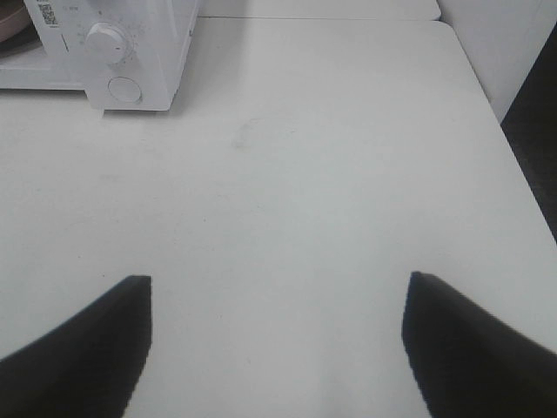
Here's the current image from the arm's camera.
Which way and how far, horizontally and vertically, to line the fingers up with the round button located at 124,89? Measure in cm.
16.3 left; 0.6 up
